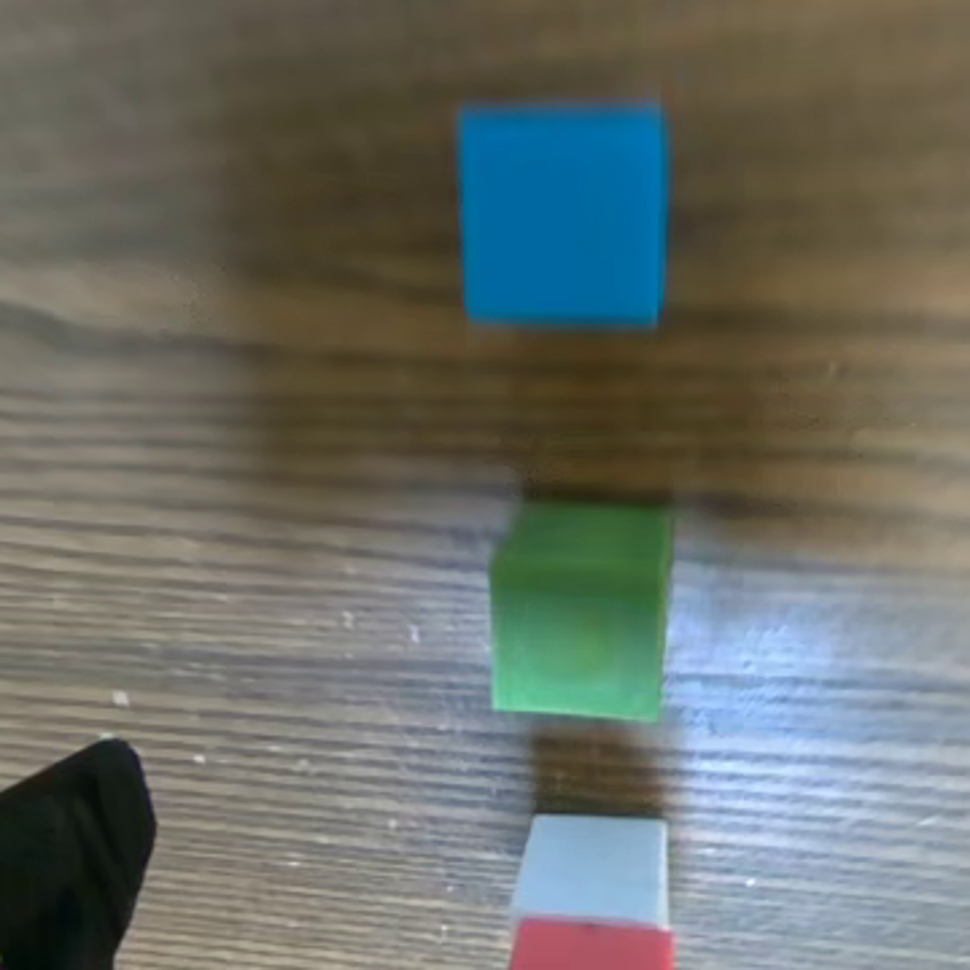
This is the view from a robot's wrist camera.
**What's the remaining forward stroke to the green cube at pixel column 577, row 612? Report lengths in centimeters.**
3.2 cm

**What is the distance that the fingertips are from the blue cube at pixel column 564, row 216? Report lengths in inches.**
2.6 in

